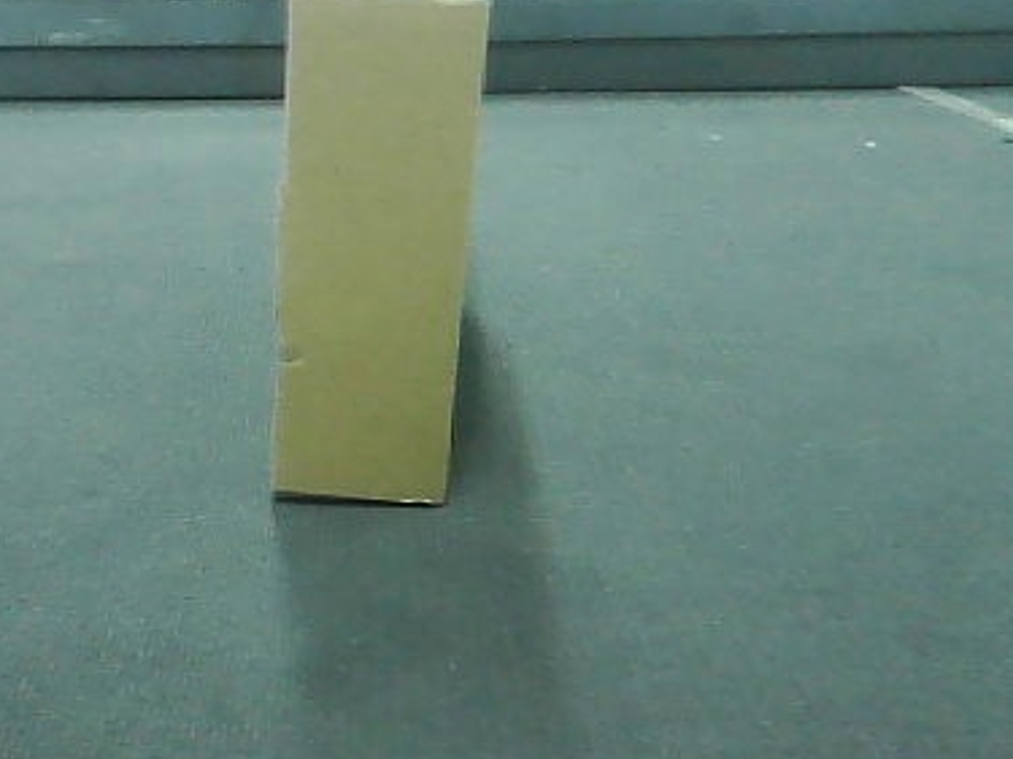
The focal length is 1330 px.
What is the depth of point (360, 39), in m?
0.356
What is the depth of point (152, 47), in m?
1.063
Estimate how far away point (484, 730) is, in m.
0.310
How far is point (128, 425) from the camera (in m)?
0.496
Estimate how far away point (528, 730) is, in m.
0.310
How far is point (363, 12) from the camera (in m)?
0.353
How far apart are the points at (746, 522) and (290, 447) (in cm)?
14.1
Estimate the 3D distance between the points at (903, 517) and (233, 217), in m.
0.469
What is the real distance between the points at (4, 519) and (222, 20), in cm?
73.0
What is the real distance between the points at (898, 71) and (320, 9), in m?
0.834
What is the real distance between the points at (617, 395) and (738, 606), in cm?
15.6
